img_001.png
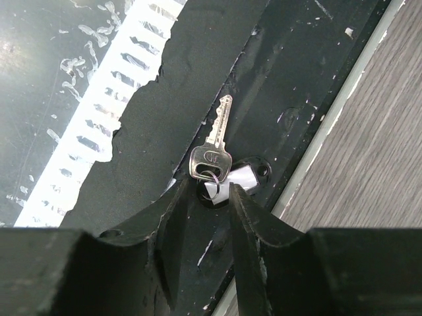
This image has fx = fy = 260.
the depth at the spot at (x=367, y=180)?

16.6 centimetres.

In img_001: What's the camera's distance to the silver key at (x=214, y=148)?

15.4 centimetres.

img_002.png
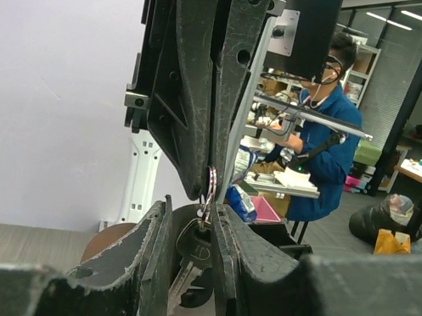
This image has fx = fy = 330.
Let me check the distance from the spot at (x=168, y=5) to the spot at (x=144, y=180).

38.4 centimetres.

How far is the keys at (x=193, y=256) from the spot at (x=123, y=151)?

68.4 centimetres.

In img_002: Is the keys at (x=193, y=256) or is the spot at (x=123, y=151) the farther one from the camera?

The spot at (x=123, y=151).

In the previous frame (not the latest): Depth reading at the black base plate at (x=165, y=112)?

15.1 centimetres.

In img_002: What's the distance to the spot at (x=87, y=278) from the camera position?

6.6 centimetres.

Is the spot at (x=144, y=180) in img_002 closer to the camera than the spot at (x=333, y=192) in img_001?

No.

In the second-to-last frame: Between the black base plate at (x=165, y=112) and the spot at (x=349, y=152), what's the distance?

11.8 centimetres.

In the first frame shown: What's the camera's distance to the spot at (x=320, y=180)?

16.4 centimetres.

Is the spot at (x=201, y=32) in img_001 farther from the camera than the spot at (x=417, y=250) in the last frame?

No.

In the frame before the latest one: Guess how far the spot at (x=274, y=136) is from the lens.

15.9 centimetres.

